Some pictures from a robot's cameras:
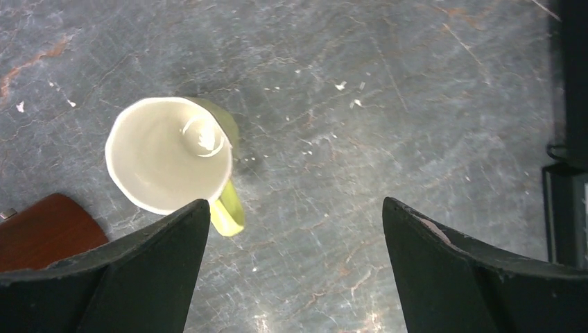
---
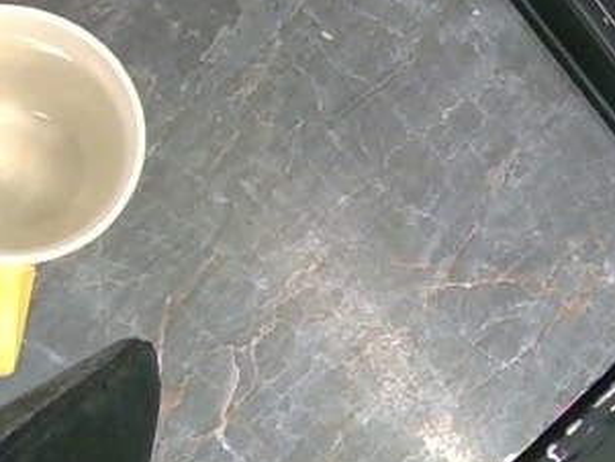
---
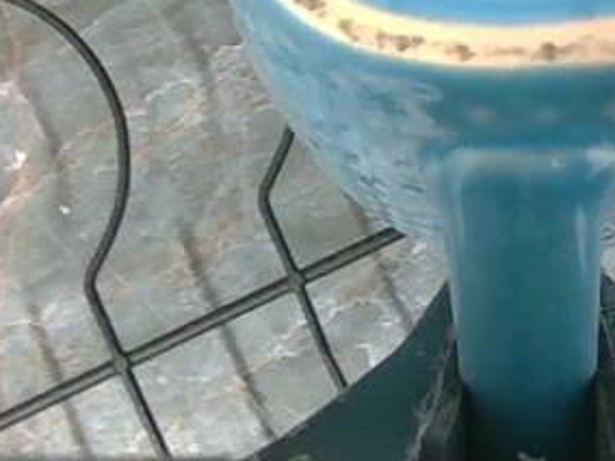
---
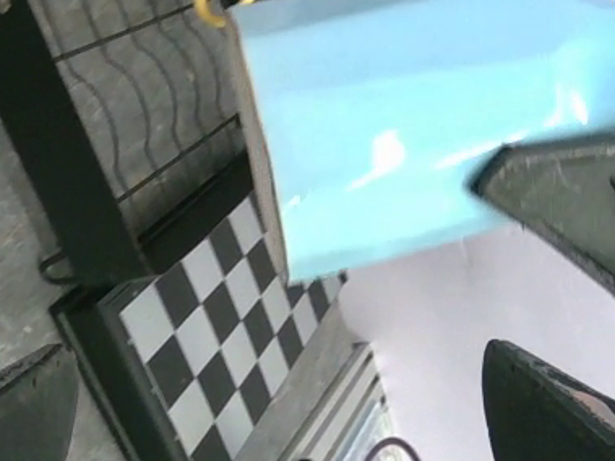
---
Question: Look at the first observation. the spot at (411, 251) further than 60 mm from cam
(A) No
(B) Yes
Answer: B

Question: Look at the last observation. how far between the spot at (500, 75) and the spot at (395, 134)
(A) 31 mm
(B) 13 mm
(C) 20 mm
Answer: A

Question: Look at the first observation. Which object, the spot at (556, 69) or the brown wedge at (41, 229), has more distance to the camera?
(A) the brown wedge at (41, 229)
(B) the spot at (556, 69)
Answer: B

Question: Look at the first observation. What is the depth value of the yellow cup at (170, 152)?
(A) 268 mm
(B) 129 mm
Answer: A

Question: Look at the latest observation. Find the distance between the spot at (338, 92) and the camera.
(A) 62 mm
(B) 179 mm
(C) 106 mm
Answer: B

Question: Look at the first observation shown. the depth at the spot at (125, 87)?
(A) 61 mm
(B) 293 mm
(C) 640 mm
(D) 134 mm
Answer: B

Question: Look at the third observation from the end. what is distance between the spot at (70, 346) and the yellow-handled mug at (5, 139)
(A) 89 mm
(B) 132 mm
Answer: A

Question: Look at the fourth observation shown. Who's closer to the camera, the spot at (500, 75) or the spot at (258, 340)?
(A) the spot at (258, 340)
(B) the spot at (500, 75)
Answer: B

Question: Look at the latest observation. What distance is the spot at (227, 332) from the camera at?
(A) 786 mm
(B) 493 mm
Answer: B

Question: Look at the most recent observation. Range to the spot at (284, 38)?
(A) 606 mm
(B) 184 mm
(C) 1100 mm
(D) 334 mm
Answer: B

